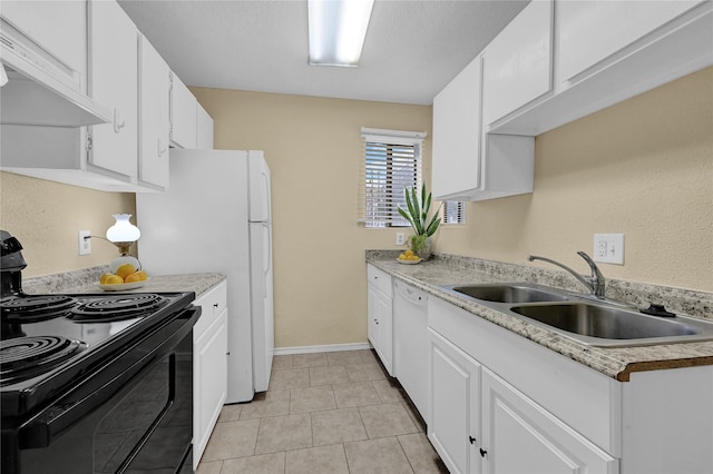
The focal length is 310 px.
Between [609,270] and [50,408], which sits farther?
[609,270]

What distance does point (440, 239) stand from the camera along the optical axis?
116 inches

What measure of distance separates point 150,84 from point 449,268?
2.24 m

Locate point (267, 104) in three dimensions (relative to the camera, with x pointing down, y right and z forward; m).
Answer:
(-1.24, -0.82, 2.91)

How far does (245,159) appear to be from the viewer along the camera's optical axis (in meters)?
2.13

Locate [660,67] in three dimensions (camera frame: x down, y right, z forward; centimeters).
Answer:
(-56, 100, 103)

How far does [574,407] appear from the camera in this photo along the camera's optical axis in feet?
2.48

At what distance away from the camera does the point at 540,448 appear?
86 cm

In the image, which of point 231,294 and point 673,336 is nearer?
point 673,336

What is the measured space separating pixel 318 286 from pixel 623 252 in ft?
7.64

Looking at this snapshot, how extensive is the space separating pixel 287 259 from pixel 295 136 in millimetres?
1174

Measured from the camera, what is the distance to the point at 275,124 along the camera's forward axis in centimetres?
293

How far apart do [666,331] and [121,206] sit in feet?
9.35

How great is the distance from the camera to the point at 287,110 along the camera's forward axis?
2.94 m

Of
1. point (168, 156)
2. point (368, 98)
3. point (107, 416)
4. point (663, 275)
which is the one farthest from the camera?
point (368, 98)

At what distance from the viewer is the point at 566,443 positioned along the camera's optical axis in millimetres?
772

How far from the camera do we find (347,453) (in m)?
1.68

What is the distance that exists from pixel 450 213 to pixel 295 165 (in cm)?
150

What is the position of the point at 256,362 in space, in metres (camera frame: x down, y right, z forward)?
(0.88, -0.70, 2.21)

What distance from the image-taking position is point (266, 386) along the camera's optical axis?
7.47 feet

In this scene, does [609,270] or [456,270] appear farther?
[456,270]

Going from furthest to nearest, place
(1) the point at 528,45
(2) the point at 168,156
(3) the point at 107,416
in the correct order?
(2) the point at 168,156 > (1) the point at 528,45 > (3) the point at 107,416

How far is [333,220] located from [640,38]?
95.8 inches
